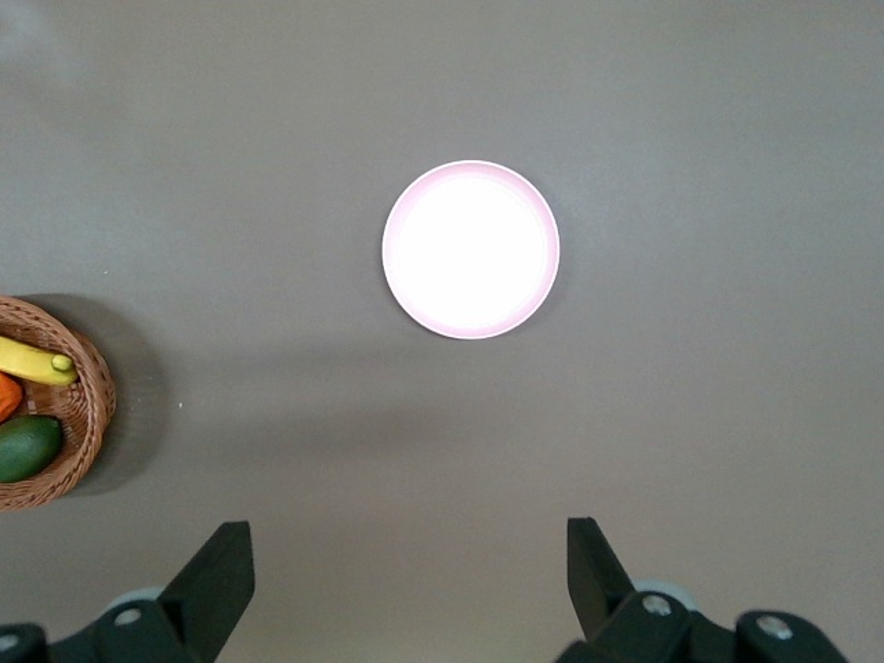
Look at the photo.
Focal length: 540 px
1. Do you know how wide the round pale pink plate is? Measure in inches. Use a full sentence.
For the round pale pink plate, the width is 7.7 inches.
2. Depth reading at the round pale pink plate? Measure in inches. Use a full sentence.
The camera depth at the round pale pink plate is 23.6 inches.
